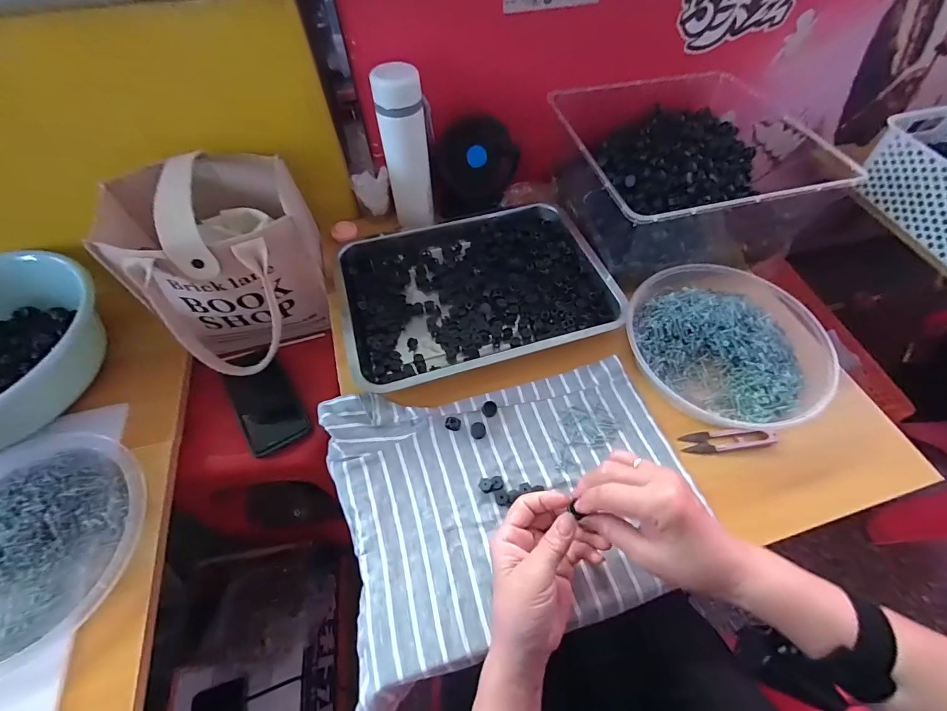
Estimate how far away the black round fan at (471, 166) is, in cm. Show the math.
Edges: (477, 113), (476, 215)
True span ≈ 14.8 cm
Apparent span = √((477 - 476)² + (215 - 113)²) = 102 px
Focal length ≈ 400 px
Distance from the camera = focal length × true span / apparent span = 400 × 14.8 / 102 = 58.0 cm
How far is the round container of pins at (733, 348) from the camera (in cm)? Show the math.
Edges: (630, 346), (835, 346)
True span ≈ 24.2 cm
Apparent span = 835 - 630 = 205 px
Distance from the camera = focal length × true span / apparent span = 400 × 24.2 / 205 = 47.2 cm
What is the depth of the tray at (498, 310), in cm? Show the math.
Edges: (345, 342), (611, 275)
True span ≈ 37.2 cm
Apparent span = √((611 - 345)² + (342 - 275)²) = 274 px
Distance from the camera = focal length × true span / apparent span = 400 × 37.2 / 274 = 54.3 cm
